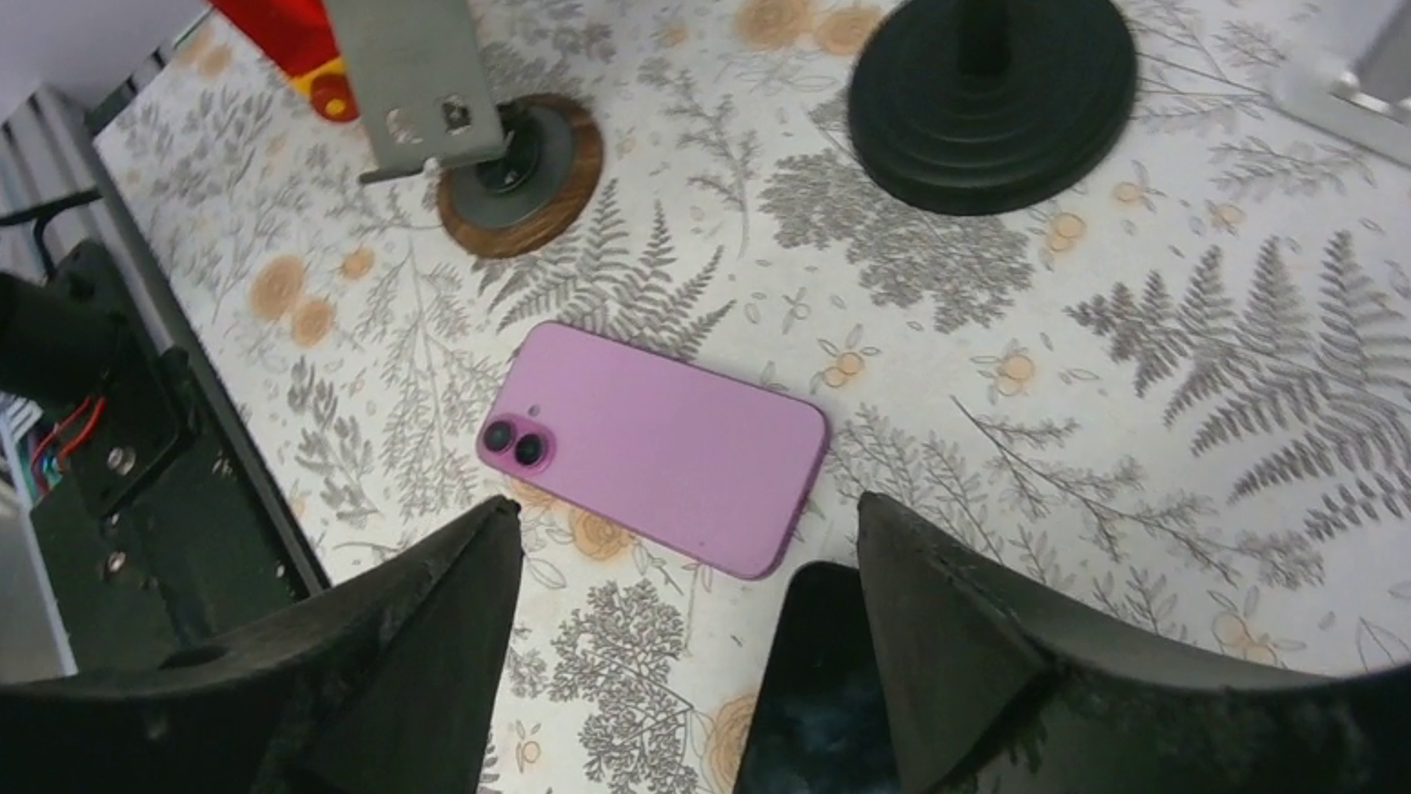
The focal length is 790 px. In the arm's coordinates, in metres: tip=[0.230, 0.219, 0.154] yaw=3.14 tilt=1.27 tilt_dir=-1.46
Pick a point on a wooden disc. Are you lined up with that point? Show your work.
Wooden disc: pixel (516, 240)
Where the gripper would land if lowered vertically: (832, 607)
Error right in the image ≈ -0.138 m
Error up in the image ≈ 0.179 m
Image right, in the arm's axes = (cos(yaw), sin(yaw)) = (cos(3.14), sin(3.14)) = (-1.000, 0.002)
Image up, in the arm's axes = (-sin(yaw), cos(yaw)) = (-0.002, -1.000)
Move = error right × image right + error up × image up = -0.138 × (-1.000, 0.002) + 0.179 × (-0.002, -1.000) = (0.138, -0.179) m
Goal = tip + move = (0.230, 0.219) + (0.138, -0.179) = (0.368, 0.040) m
Length of the move = √(0.138² + (-0.179)²) = 0.226 m
Lined up (within 0.02 m)? 0.226 ≥ 0.02, so no
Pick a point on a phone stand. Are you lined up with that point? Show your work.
Phone stand: pixel (997, 69)
Where the gripper would land if lowered vertically: (832, 607)
Error right in the image ≈ 0.083 m
Error up in the image ≈ 0.197 m
Image right, in the arm's axes = (cos(yaw), sin(yaw)) = (cos(3.14), sin(3.14)) = (-1.000, 0.002)
Image up, in the arm's axes = (-sin(yaw), cos(yaw)) = (-0.002, -1.000)
Move = error right × image right + error up × image up = 0.083 × (-1.000, 0.002) + 0.197 × (-0.002, -1.000) = (-0.083, -0.197) m
Goal = tip + move = (0.230, 0.219) + (-0.083, -0.197) = (0.147, 0.022) m
Length of the move = √((-0.083)² + (-0.197)²) = 0.214 m
Lined up (within 0.02 m)? 0.214 ≥ 0.02, so no
